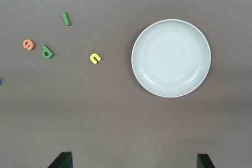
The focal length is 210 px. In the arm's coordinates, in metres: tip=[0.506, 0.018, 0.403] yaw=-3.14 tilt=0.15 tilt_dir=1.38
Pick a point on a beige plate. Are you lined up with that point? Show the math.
Beige plate: at (171, 58)
Spot straight below the gripper: (149, 64)
Error right in the picture ≈ 0.057 m
Error up in the picture ≈ 0.014 m
Picture right, in the arm's axes = (cos(yaw), sin(yaw)) = (cos(-3.14), sin(-3.14)) = (-1.000, -0.002)
Picture up, in the arm's axes = (-sin(yaw), cos(yaw)) = (0.002, -1.000)
Move = error right · picture right + error up · picture up = 0.057 · (-1.000, -0.002) + 0.014 · (0.002, -1.000) = (-0.057, -0.014) m
Target = tip + move = (0.506, 0.018) + (-0.057, -0.014) = (0.449, 0.004) m
Length of the move = √((-0.057)² + (-0.014)²) = 0.059 m
Lined up (within 0.02 m)? 0.059 ≥ 0.02, so no
